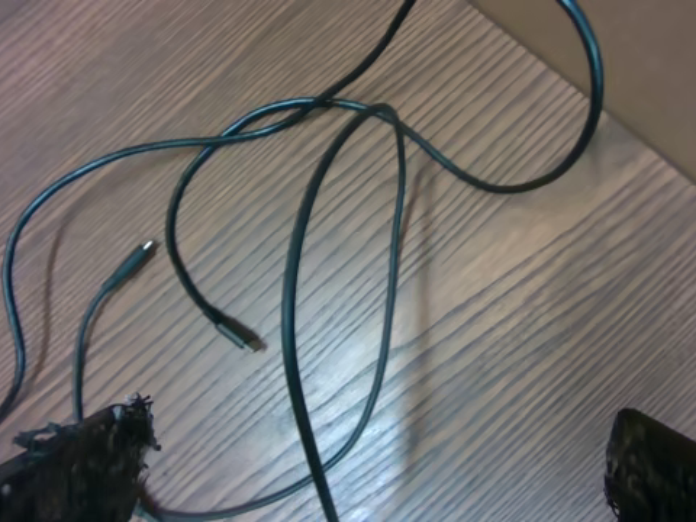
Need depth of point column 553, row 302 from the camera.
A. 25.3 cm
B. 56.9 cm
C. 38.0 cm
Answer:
A. 25.3 cm
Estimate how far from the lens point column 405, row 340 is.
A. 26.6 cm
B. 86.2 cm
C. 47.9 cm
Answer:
A. 26.6 cm
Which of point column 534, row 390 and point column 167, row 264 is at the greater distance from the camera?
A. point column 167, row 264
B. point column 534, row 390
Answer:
A. point column 167, row 264
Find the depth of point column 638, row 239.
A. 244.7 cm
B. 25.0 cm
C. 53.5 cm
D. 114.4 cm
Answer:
B. 25.0 cm
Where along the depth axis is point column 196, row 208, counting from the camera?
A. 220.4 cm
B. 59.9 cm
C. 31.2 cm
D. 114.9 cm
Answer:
C. 31.2 cm
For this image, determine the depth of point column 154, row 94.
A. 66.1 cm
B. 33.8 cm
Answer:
B. 33.8 cm
